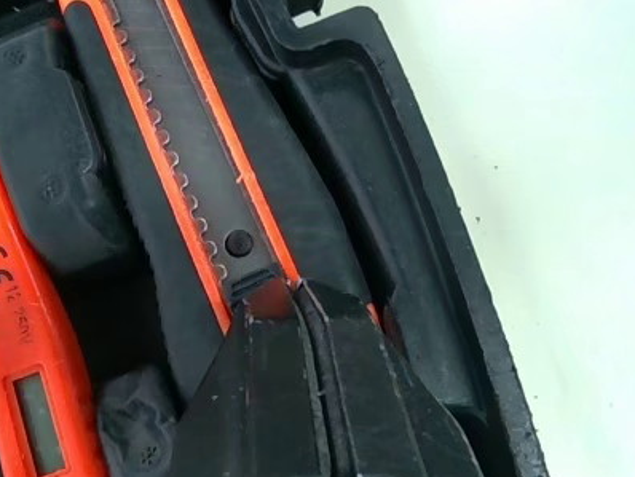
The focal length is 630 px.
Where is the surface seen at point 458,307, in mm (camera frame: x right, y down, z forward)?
(22, 11, 100)

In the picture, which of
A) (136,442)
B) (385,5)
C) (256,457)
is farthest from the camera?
(385,5)

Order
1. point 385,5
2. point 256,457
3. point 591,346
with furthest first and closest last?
point 385,5, point 591,346, point 256,457

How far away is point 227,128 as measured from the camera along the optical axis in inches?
4.49

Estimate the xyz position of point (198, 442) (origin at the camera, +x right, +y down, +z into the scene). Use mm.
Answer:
(-12, 21, 63)

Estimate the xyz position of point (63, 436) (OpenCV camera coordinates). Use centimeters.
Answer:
(-4.3, 3.4, 10.1)

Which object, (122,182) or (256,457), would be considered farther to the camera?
(122,182)

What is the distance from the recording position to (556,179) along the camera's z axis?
133 millimetres

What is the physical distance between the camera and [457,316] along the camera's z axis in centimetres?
10.1

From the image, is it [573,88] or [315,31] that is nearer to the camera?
[315,31]

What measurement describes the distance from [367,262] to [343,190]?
0.043ft

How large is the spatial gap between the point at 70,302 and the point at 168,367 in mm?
24

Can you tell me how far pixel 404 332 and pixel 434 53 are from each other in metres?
0.068

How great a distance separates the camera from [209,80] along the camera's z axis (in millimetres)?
117

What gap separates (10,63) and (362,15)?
0.068 meters

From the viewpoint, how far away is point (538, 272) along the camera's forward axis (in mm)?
128

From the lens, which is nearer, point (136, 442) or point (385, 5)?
point (136, 442)

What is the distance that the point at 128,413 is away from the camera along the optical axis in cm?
10.5

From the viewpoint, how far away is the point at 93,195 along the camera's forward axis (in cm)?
11.1

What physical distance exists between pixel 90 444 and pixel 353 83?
77 millimetres

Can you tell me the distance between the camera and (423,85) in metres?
0.139

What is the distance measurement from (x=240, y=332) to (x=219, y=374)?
1.2 cm

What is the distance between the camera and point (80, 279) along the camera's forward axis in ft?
0.381
